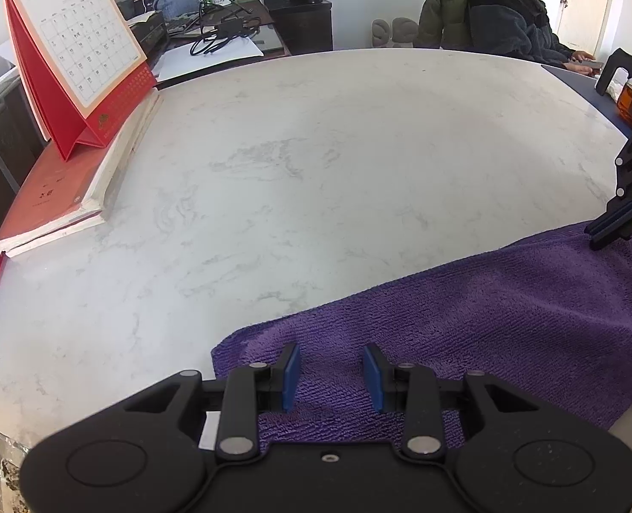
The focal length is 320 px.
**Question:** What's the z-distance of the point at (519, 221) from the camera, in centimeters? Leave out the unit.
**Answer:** 21.1

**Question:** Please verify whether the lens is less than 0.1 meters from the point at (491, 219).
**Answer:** No

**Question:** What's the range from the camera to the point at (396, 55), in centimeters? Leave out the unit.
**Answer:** 42.0

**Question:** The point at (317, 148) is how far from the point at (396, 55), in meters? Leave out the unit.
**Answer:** 0.298

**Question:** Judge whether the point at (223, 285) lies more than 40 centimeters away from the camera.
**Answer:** No

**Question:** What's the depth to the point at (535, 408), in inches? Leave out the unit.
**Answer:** 2.4

